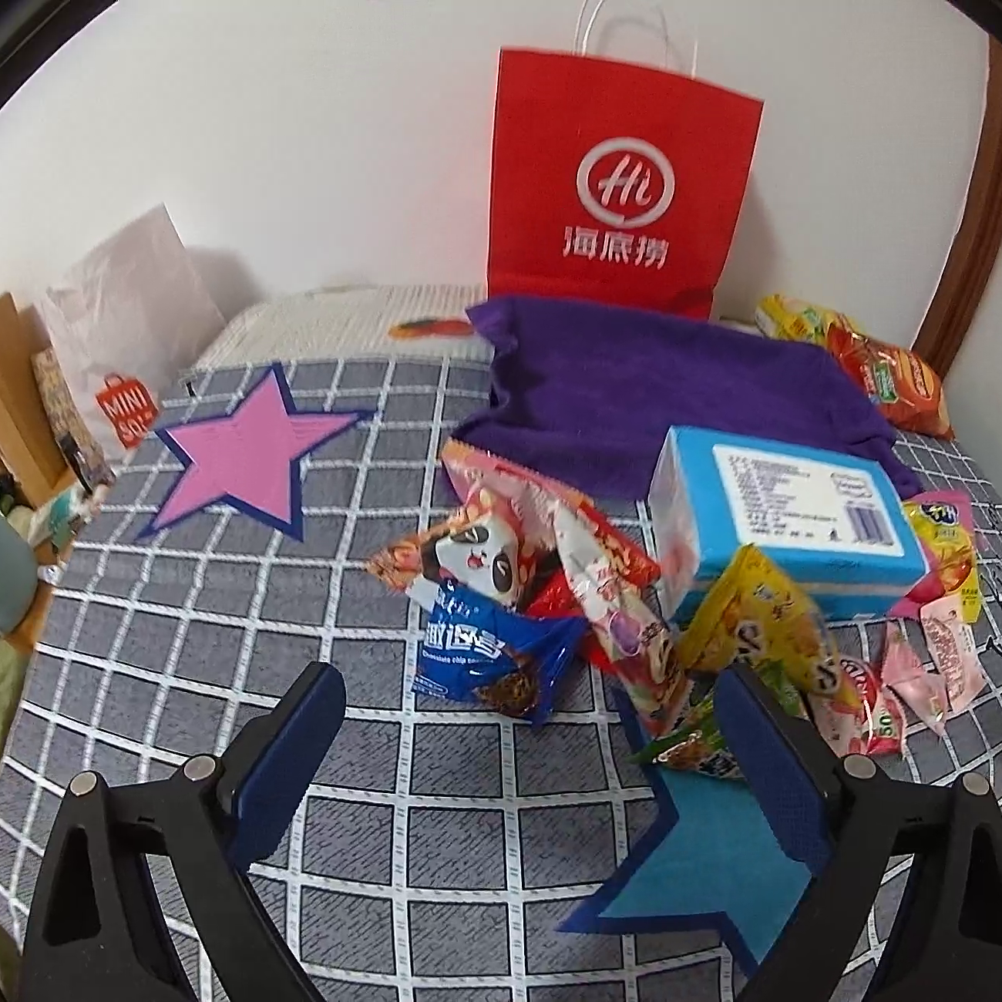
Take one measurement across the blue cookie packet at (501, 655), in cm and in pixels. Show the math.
True size ≈ 5.7 cm
Edges: (425, 634), (562, 673)
Size in the image = √((562 − 425)² + (673 − 634)²) = 142 px
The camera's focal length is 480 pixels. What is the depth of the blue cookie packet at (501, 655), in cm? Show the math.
Distance from the camera = focal length × true size ÷ size in the image = 480 × 5.7 ÷ 142 = 19.3 cm
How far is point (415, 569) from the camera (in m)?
0.20
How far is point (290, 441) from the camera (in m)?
0.29
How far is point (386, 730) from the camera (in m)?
0.18
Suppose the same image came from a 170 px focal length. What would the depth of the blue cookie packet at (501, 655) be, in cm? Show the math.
Distance from the camera = focal length × true size ÷ size in the image = 170 × 5.7 ÷ 142 = 6.8 cm
